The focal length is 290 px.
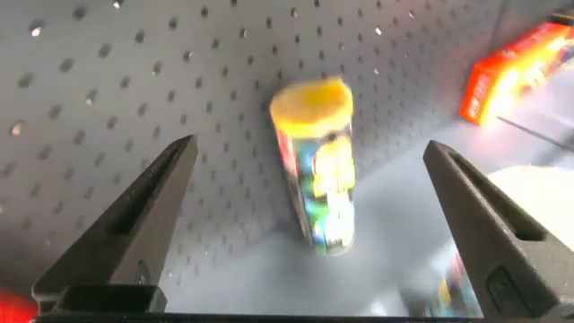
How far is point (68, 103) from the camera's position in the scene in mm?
213

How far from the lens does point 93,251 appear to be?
0.07m

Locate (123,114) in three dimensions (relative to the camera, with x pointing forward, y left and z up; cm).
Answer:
(23.6, 13.1, 4.1)

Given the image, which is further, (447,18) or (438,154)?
(447,18)

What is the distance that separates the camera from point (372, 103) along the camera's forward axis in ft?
1.26

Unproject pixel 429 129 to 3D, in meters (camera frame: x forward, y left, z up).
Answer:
(0.497, -0.243, 0.060)

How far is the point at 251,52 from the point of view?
0.26m

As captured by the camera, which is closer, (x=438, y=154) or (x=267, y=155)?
(x=438, y=154)

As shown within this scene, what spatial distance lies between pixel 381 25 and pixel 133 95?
26.5 cm

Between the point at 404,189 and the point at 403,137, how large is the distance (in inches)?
3.57

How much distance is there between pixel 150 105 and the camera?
0.796ft

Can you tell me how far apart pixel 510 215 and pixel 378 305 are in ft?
0.90

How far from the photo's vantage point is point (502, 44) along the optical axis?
0.48 m

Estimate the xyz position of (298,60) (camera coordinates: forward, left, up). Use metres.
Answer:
(0.293, -0.012, 0.104)

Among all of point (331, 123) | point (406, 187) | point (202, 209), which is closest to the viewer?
point (331, 123)

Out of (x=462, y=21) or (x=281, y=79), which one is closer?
(x=281, y=79)

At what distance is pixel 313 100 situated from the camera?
10.20 inches

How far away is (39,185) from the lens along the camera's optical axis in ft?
0.76

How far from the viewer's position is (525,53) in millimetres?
473

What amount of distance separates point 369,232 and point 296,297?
12.6 cm

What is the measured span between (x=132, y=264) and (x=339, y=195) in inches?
9.90

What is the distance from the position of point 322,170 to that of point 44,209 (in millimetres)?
241

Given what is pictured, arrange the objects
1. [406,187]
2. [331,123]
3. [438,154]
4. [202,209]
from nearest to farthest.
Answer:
[438,154] < [331,123] < [202,209] < [406,187]
